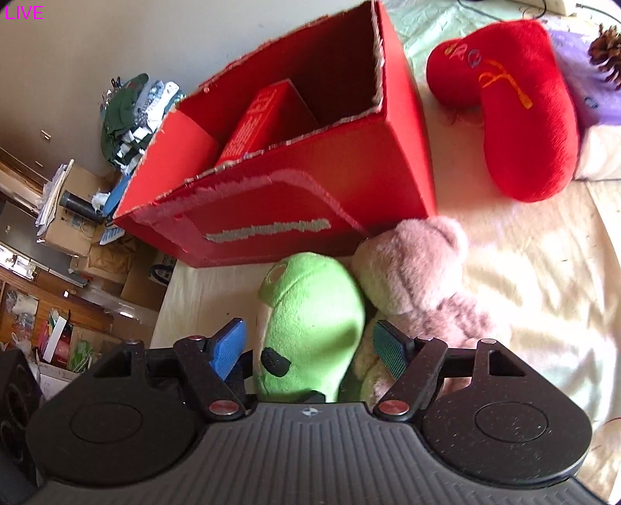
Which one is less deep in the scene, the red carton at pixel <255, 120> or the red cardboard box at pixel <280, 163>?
the red cardboard box

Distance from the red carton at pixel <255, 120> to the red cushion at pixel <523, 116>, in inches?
8.9 inches

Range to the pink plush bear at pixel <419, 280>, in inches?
5.8 inches

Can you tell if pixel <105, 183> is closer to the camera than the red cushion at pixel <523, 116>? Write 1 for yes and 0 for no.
0

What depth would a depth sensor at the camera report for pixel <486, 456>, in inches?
1.5 inches

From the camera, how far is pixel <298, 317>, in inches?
4.6 inches

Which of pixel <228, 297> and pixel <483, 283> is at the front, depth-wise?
pixel <483, 283>

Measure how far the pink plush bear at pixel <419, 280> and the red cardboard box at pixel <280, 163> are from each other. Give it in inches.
3.7 inches

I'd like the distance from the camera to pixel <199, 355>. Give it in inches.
3.1 inches

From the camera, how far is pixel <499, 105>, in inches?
5.8 inches

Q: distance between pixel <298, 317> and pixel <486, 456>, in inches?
3.5 inches

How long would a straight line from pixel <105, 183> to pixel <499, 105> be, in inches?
54.1 inches

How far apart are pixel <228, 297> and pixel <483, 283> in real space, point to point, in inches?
9.4 inches

